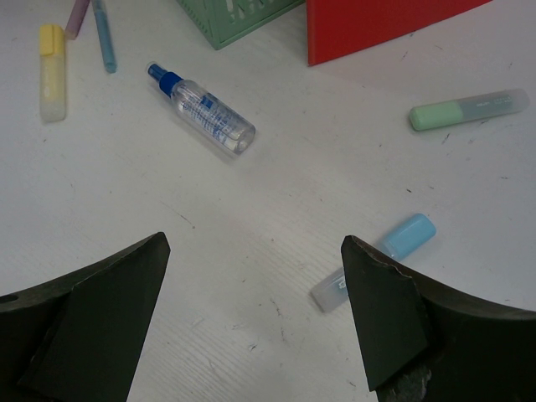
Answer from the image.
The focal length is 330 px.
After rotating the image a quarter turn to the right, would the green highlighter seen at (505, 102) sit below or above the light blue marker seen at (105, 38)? below
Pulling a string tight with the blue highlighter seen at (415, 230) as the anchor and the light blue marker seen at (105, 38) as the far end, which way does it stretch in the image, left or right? left
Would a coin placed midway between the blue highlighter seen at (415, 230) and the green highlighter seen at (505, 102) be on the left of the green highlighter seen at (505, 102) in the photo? yes
